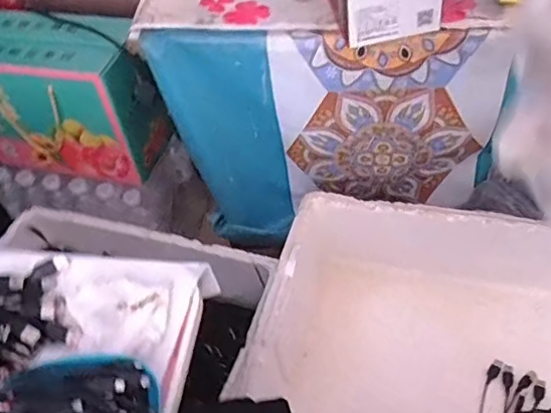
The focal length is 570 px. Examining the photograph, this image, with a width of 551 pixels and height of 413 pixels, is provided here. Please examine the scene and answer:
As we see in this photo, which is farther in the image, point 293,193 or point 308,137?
point 293,193

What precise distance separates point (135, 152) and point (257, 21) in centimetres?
34.3

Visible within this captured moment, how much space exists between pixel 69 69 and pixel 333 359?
60.0cm

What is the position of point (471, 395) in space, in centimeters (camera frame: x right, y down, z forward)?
(28.5, 27.5, 80.6)

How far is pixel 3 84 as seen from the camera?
954 millimetres

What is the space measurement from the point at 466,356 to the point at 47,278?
598mm

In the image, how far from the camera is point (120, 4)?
1.072 m

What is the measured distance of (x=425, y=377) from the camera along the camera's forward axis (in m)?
0.833

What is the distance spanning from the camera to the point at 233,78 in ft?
2.728

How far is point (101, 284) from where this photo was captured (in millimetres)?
527

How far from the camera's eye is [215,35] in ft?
2.584

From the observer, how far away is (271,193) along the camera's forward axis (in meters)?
1.001

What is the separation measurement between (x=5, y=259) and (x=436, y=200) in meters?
0.785

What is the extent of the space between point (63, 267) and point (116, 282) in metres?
0.070

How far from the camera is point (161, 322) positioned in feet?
1.646

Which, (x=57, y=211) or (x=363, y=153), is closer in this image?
(x=363, y=153)

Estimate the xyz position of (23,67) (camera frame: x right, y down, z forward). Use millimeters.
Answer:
(-395, -217, 916)

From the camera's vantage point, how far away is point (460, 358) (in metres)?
0.833

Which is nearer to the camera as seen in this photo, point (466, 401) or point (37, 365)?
point (37, 365)

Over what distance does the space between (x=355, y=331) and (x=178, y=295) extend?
1.387ft

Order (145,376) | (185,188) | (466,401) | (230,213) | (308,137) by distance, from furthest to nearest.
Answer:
1. (185,188)
2. (230,213)
3. (308,137)
4. (466,401)
5. (145,376)

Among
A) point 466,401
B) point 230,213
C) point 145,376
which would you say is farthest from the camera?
point 230,213

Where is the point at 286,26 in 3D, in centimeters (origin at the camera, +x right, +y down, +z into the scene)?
(1.5, -24.3, 78.8)
